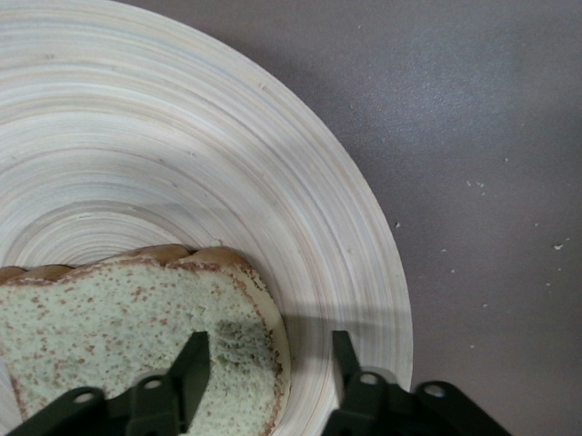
- the move, not forward, that aims the claw at the bread, in cm? Tell me briefly.
- Needs 8.0 centimeters to the left and 0.8 centimeters up to point at the bread.
- How far forward is the bread, measured from the fingertips along where the gripper points, in cm? Tell me briefly.
- Roughly 0.9 centimeters ahead of the tips.
